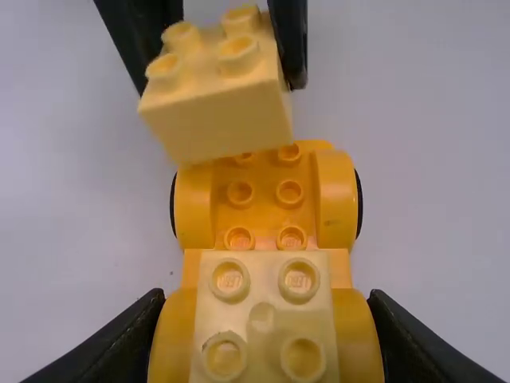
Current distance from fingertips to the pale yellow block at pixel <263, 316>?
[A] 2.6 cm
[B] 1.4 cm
A
